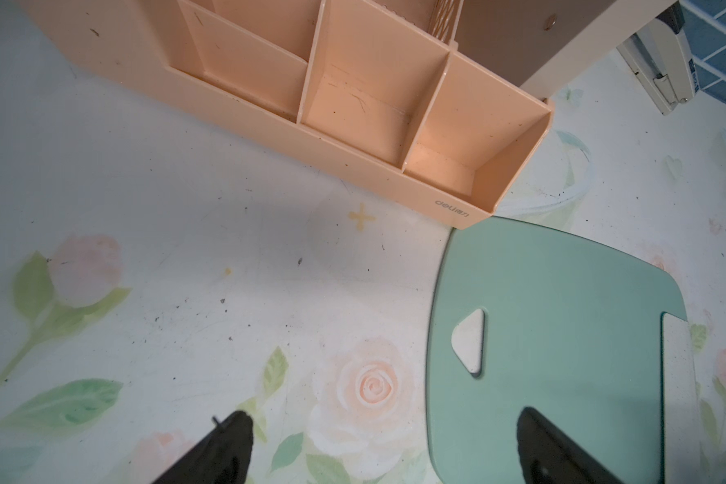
<question>what depth is the pale green cutting board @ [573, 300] at
Use m.</question>
<answer>0.297 m.</answer>
<question>Which way is the pale green cutting board from the fingertips, left or right, and how far (m)?</question>
<answer>Right: 0.203 m.</answer>
